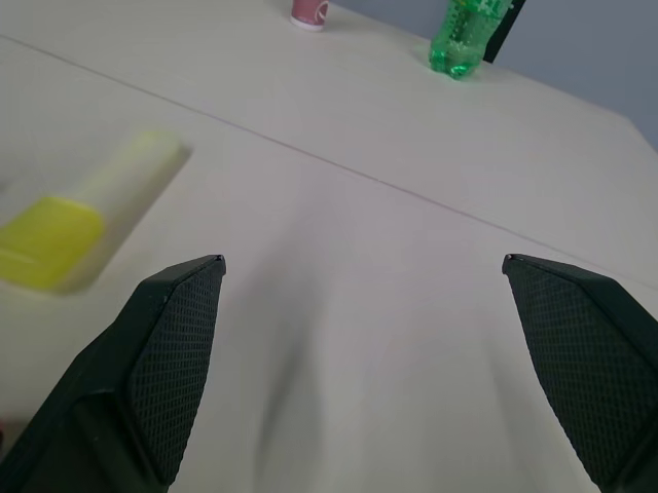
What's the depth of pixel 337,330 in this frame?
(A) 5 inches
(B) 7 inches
B
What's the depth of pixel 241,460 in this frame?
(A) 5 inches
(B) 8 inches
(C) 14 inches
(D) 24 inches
A
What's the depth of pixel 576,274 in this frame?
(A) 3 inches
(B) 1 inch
A
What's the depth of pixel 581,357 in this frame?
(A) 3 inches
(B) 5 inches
A
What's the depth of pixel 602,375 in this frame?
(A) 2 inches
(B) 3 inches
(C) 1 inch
B
